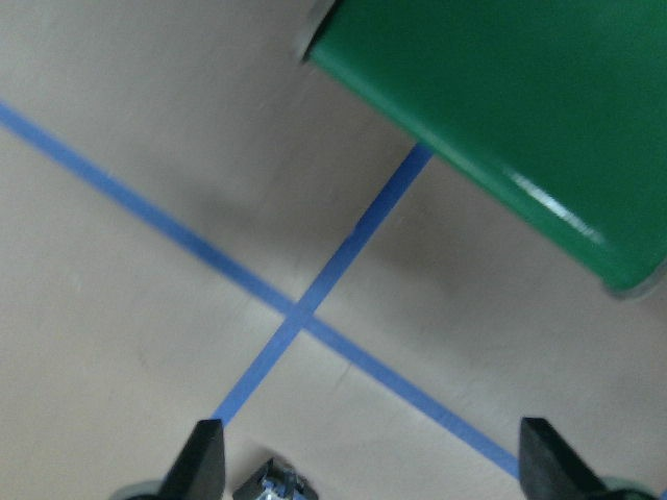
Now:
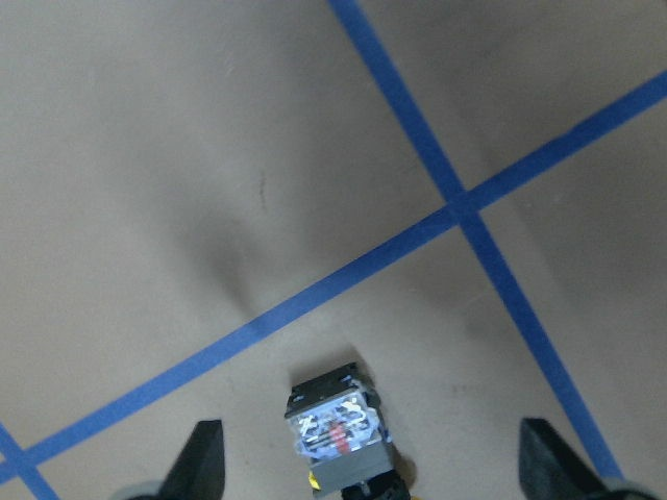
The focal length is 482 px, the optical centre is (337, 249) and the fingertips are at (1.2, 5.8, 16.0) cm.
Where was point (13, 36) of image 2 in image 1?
out of view
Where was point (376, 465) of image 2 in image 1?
out of view
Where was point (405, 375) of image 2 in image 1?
[315, 452]
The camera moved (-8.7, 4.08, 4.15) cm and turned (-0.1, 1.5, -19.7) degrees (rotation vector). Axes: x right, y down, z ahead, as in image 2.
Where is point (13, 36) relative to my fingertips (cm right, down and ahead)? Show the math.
Same point in image 1: out of view, so can't triangulate
Depth ≈ 19.4 cm
Right of the camera ≈ -13.2 cm
Down from the camera ≈ -8.6 cm
From the fingertips = (right, down, depth) - fingertips = (-13.2, -8.6, 19.4) - (1.2, 5.8, 16.0) = (-14.4, -14.4, 3.4) cm
Would closing now pinch that exact spot? no
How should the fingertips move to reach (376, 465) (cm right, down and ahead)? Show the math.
Same point in image 1: out of view, so can't triangulate
Depth ≈ 19.8 cm
Right of the camera = (x - centre x) × depth / focal length = (376 - 337) × 19.8 / 482 = 1.6 cm
Down from the camera = (y - centre y) × depth / focal length = (465 - 249) × 19.8 / 482 = 8.9 cm
From the fingertips = (right, down, depth) - fingertips = (1.6, 8.9, 19.8) - (1.2, 5.8, 16.0) = (0.4, 3.1, 3.8) cm
Would closing now pinch that exact spot? no
